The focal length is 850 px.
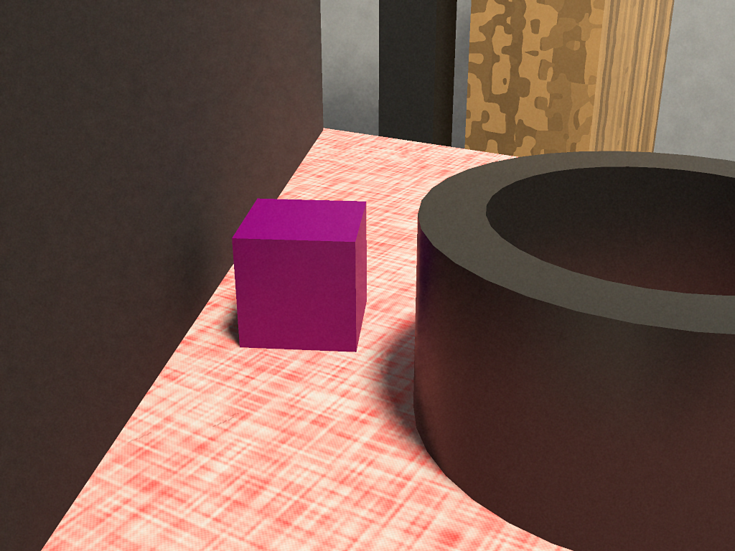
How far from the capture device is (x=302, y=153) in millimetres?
388

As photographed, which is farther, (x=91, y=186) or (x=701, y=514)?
(x=91, y=186)

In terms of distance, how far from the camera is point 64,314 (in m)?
0.16

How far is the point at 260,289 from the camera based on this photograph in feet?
0.72

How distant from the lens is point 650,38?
1666 mm

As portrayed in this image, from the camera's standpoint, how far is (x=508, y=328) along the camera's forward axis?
148mm

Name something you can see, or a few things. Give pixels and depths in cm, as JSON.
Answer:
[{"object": "cube", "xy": [301, 274], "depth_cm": 21.6}]

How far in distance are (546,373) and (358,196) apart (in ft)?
0.67

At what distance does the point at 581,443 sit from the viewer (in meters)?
0.15

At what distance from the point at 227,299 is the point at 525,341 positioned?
12.8 centimetres

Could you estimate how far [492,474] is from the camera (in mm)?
162

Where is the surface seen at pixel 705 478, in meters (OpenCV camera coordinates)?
(0.056, 0.034, 0.141)

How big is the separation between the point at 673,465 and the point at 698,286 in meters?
0.09

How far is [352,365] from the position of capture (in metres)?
0.22

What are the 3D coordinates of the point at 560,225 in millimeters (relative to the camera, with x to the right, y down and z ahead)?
(49, -13, 216)

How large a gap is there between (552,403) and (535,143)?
142.3cm

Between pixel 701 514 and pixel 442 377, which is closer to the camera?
pixel 701 514

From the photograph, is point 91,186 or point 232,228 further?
point 232,228
